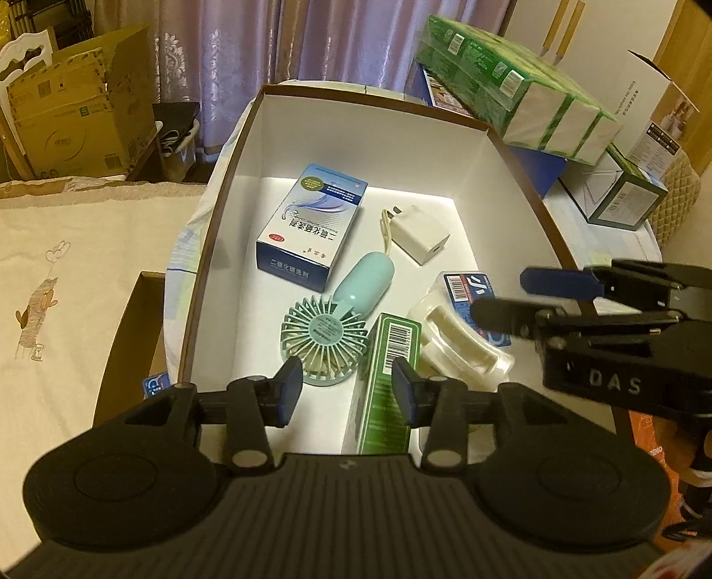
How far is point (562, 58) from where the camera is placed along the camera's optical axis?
673mm

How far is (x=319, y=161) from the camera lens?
347 millimetres

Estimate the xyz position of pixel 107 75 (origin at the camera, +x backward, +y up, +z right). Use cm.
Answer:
(-53.0, 51.3, -59.5)

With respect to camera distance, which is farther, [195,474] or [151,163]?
[151,163]

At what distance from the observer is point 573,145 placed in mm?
367

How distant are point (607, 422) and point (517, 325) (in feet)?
0.364

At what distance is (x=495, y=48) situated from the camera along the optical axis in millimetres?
321

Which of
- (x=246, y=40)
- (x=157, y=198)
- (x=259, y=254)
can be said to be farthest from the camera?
(x=246, y=40)

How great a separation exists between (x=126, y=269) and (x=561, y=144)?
2.587 ft

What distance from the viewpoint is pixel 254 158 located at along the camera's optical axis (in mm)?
287

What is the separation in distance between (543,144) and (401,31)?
3.538ft

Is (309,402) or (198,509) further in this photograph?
(309,402)

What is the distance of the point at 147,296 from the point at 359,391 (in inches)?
15.04

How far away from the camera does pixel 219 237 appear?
0.178 meters

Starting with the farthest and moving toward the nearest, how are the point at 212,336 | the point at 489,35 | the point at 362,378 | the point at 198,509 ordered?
1. the point at 489,35
2. the point at 362,378
3. the point at 212,336
4. the point at 198,509

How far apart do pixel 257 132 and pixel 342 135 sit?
0.091 meters

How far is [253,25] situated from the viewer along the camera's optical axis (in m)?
1.025

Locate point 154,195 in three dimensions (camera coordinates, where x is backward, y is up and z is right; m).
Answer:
(-0.683, 0.211, -0.466)

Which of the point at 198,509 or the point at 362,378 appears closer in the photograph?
the point at 198,509

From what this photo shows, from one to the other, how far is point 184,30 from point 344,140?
133.2 centimetres

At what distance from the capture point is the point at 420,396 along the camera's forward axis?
0.100 metres

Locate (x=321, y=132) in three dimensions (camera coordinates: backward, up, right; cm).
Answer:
(-31.7, 15.5, -2.8)

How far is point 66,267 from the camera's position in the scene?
1.754 feet
